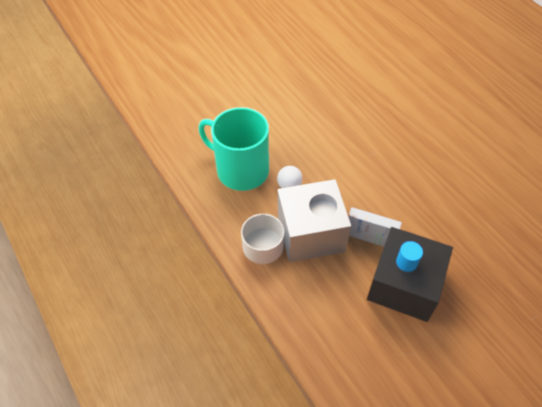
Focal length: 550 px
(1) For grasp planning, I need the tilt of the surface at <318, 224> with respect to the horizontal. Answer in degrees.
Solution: 0 degrees
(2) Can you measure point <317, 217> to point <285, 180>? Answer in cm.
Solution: 11.1 cm
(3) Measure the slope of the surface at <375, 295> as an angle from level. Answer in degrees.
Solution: 90 degrees
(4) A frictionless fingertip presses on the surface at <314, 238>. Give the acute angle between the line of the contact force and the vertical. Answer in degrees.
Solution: 90 degrees
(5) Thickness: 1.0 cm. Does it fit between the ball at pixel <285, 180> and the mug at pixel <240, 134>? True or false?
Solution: true
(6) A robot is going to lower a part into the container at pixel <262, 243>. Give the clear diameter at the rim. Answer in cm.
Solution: 5.9 cm
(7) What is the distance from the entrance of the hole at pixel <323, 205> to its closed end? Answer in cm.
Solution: 1.6 cm
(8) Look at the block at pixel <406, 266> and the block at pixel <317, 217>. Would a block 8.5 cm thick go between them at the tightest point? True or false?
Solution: false
